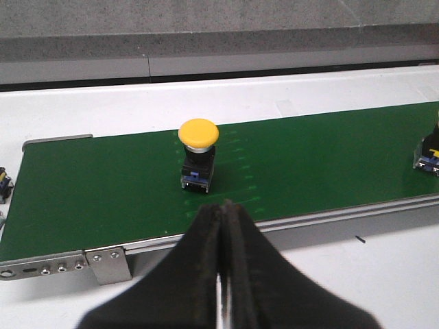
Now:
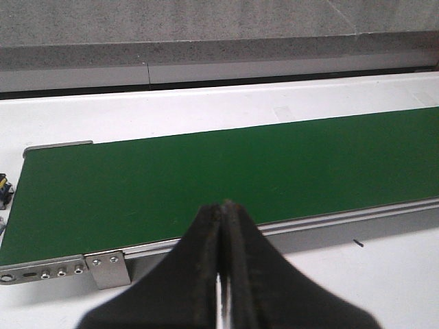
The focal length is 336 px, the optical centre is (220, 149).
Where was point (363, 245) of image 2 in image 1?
[365, 241]
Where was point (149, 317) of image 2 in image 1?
on the gripper
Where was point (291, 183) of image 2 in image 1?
[293, 179]
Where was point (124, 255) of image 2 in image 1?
[125, 251]
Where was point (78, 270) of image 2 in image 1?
[78, 266]
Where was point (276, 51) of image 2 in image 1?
[279, 43]
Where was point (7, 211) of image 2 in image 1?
[6, 205]
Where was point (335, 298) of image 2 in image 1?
on the gripper
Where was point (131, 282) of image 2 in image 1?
[132, 279]
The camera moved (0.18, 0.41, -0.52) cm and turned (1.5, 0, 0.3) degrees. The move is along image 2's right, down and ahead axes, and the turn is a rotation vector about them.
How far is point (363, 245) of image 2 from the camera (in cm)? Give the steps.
Same point in image 1: (365, 241)
Lens distortion: small
With the camera's turn undone = (365, 241) rotated by (-1.5, 0, -0.3) degrees = (367, 250)
Disparity in y = 250 − 245 = 5 px, too small to triangulate
Estimated depth ≈ 41.2 cm
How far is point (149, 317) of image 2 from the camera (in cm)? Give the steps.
Same point in image 1: it moves with the camera, so can't triangulate
Estimated depth ≈ 5.8 cm
